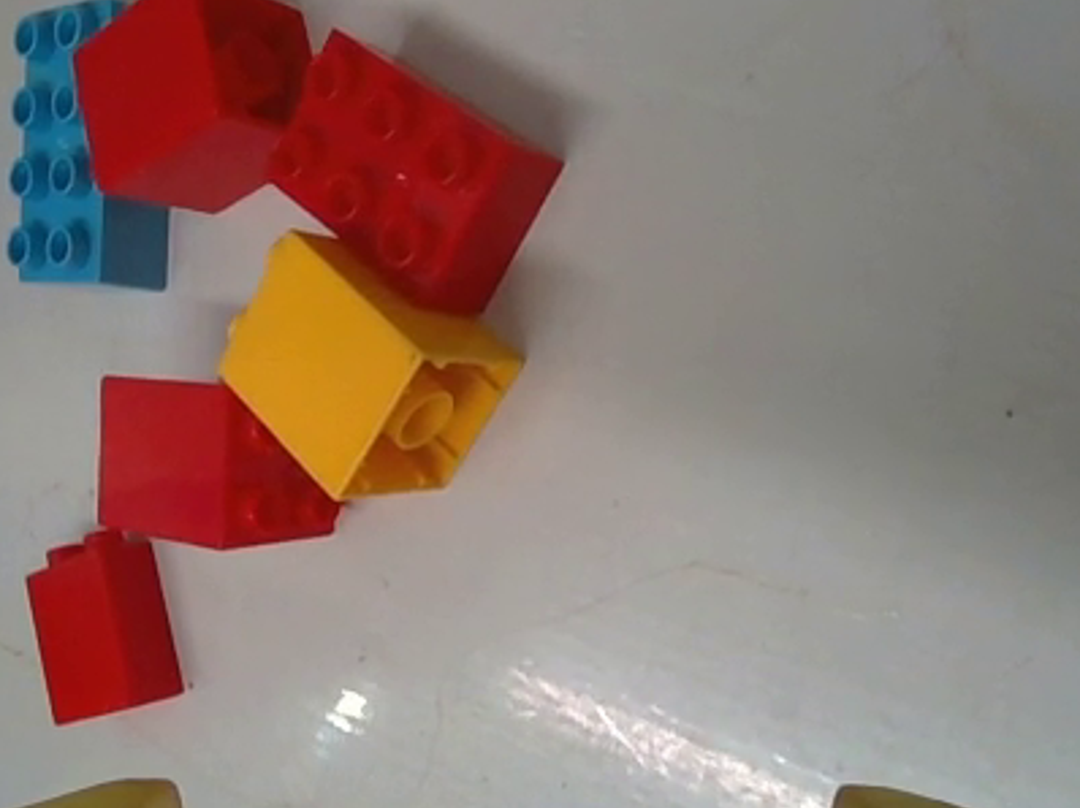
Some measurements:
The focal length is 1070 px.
A curtain drawn across the picture starting from the right side would cover which first, the blue lego located at [77, 237] or the yellow lego located at [378, 389]?
A) the yellow lego
B) the blue lego
A)

On a slide of this picture viewed from its printed side, which way from the blue lego located at [77, 237] is the yellow lego located at [378, 389], right or left?
A) right
B) left
A)

